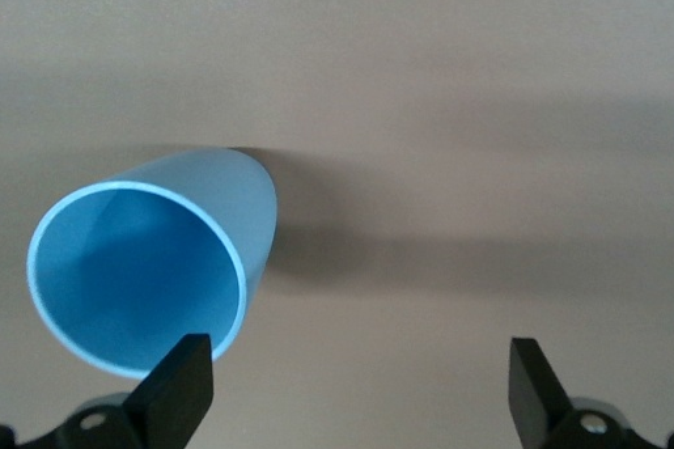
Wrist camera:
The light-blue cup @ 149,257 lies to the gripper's left.
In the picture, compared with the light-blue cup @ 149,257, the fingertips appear lower.
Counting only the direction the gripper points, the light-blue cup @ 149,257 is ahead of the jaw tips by 82 millimetres.
